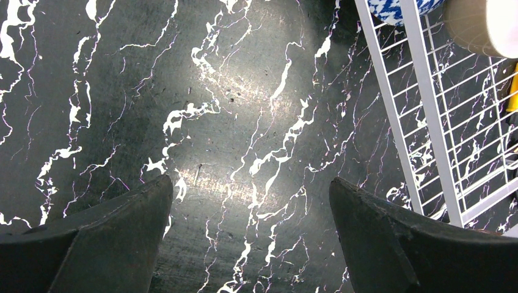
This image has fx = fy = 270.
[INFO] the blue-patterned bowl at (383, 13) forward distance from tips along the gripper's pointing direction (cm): 20
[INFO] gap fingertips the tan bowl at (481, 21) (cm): 27
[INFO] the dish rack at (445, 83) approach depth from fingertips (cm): 23
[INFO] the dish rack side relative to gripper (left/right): right
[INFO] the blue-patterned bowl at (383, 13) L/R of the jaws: right
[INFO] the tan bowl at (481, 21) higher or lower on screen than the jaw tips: higher
